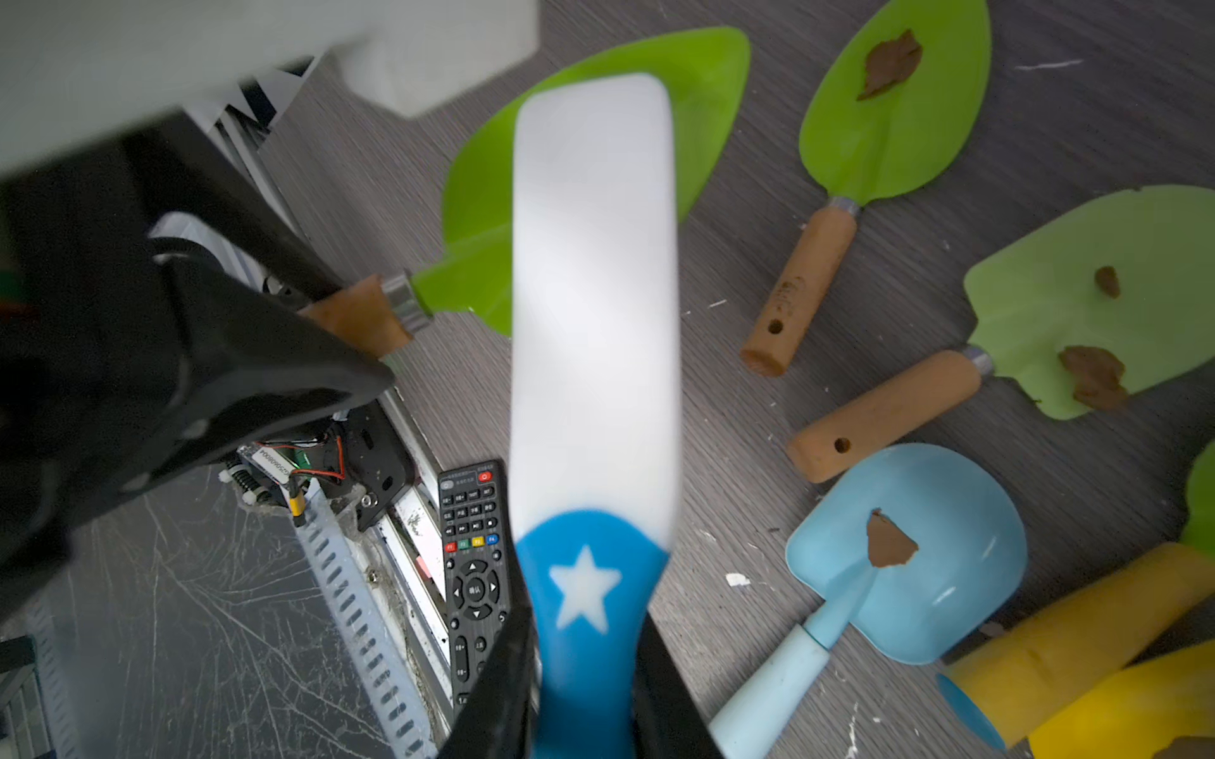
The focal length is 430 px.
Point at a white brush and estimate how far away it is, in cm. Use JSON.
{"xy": [591, 295], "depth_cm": 8.0}
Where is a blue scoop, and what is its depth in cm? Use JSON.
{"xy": [934, 546], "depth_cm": 18.6}
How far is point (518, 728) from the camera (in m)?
0.060
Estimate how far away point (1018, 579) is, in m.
0.167
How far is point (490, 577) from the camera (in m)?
0.254
